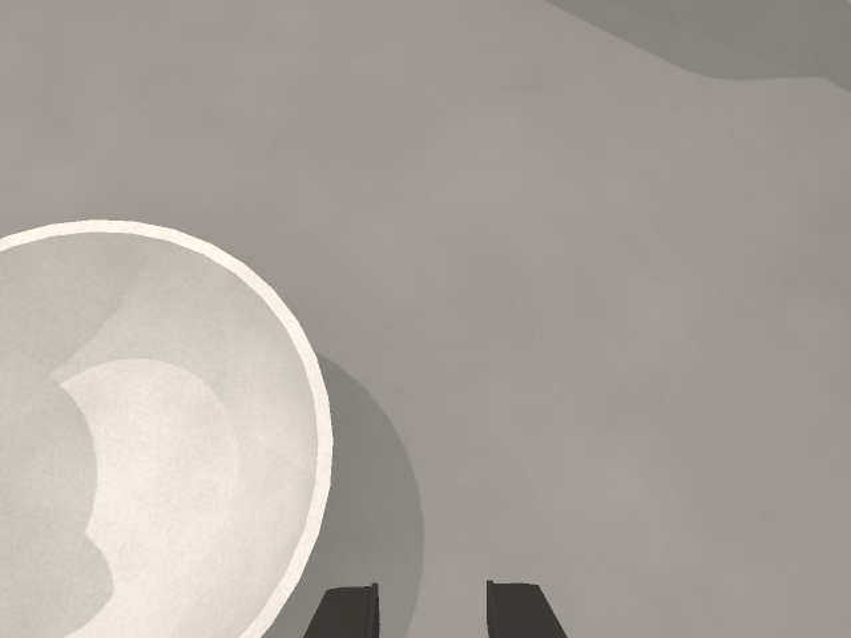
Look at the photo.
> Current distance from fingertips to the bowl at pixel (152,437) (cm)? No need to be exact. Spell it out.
Nine centimetres
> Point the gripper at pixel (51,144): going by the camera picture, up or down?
Up
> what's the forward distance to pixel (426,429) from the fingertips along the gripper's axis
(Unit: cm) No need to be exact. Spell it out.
Six centimetres
